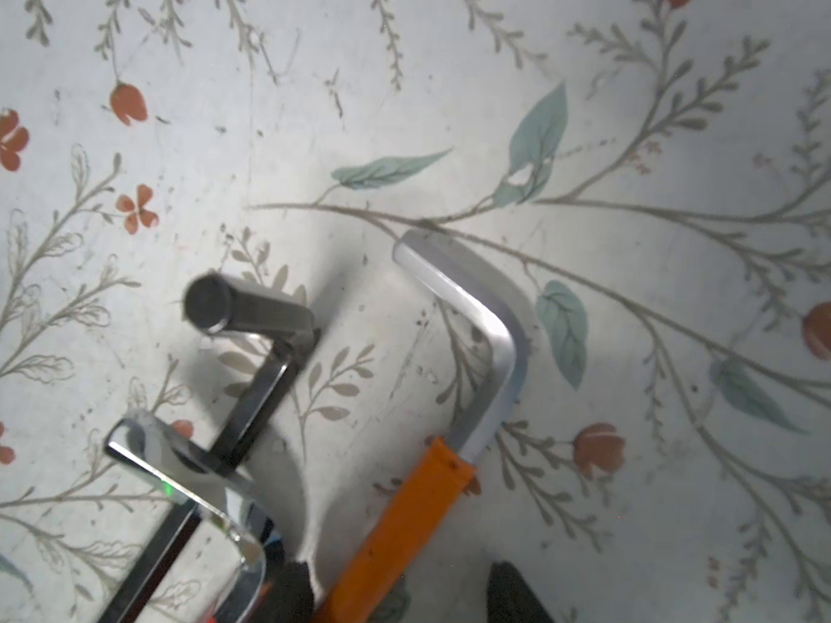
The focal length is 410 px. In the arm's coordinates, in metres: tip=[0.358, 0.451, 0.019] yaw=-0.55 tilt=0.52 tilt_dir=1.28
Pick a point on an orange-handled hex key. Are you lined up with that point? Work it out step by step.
Orange-handled hex key: pixel (394, 534)
Where the gripper would land: (397, 586)
Offset right in the image: about 0.000 m
Offset up in the image: about 0.013 m
Image right, in the arm's axes = (cos(yaw), sin(yaw)) = (cos(-0.55), sin(-0.55)) = (0.853, -0.523)
Image up, in the arm's axes = (-sin(yaw), cos(yaw)) = (0.523, 0.853)
Move = offset right * image right + offset up * image up = 0.000 * (0.853, -0.523) + 0.013 * (0.523, 0.853) = (0.007, 0.011) m
Goal = tip + move = (0.358, 0.451) + (0.007, 0.011) = (0.365, 0.462) m
Distance to move = sqrt(0.007^2 + 0.011^2) = 0.013 m
Lined up (within 0.02 m)? 0.013 < 0.02, so yes
